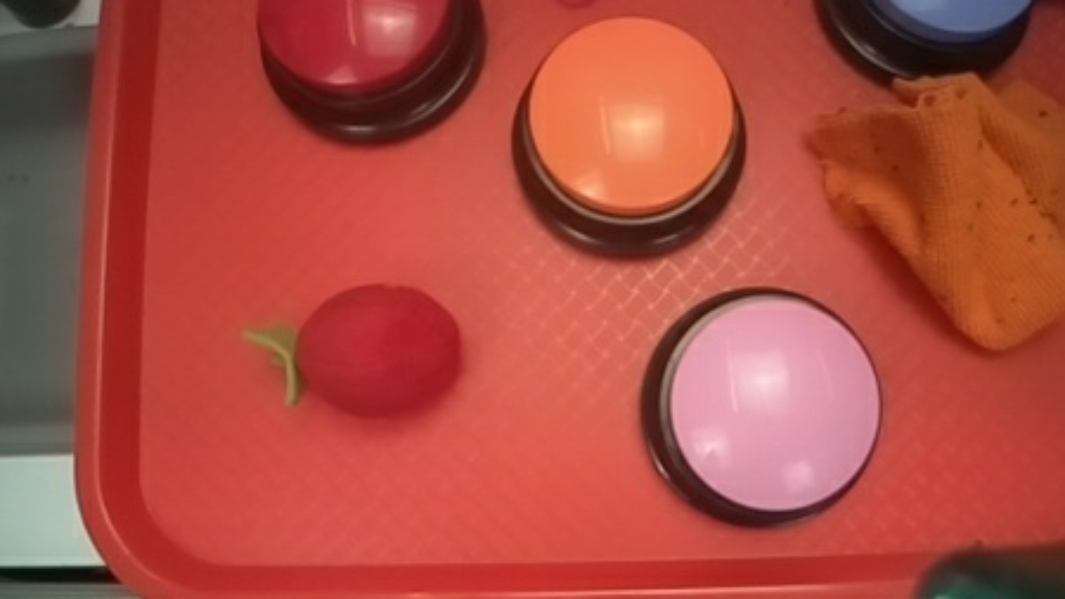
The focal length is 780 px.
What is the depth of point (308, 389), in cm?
29.5
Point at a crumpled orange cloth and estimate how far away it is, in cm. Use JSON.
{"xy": [976, 195], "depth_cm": 27.2}
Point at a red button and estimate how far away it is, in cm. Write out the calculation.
Pixel: (370, 20)
Endpoints: (259, 5), (453, 5)
Size in pixels = 453 - 259 = 194 px
Physical size: about 7.3 cm
Distance = focal length * physical size / size in pixels = 780 * 7.3 / 194 = 29.4 cm
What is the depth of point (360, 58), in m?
0.276
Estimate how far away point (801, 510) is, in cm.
27.3
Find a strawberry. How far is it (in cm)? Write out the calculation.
Pixel: (375, 351)
Endpoints: (336, 295), (386, 415)
Size in pixels = sqrt((386 - 336)^2 + (415 - 295)^2) = 130 px
Physical size: about 4.4 cm
Distance = focal length * physical size / size in pixels = 780 * 4.4 / 130 = 26.4 cm
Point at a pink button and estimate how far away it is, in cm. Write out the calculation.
Pixel: (770, 406)
Endpoints: (642, 408), (881, 408)
Size in pixels = 881 - 642 = 239 px
Physical size: about 8.4 cm
Distance = focal length * physical size / size in pixels = 780 * 8.4 / 239 = 27.4 cm
